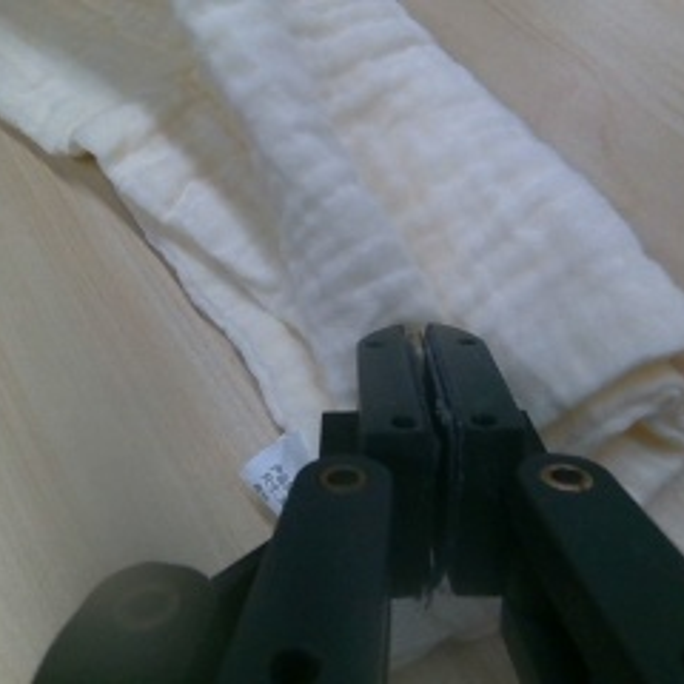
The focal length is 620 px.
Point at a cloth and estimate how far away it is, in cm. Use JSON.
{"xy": [351, 200], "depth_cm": 12.2}
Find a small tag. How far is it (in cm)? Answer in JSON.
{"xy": [272, 468], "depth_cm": 11.4}
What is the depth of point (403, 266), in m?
0.113
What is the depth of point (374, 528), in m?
0.061
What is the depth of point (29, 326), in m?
0.142
